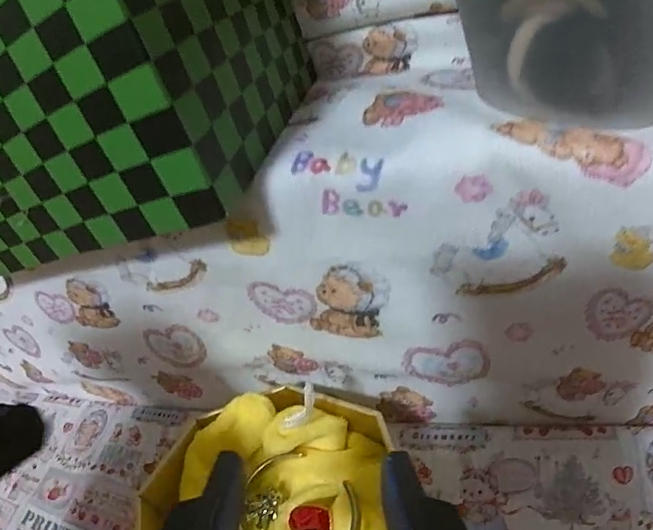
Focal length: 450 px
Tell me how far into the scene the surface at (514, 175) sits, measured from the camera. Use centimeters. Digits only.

12.3

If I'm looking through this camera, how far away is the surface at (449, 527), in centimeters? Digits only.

7.8

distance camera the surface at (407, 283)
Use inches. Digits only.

6.2

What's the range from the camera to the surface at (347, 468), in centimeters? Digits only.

18.2

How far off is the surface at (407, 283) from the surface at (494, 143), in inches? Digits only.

2.3

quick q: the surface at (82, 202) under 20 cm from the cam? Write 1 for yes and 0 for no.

1

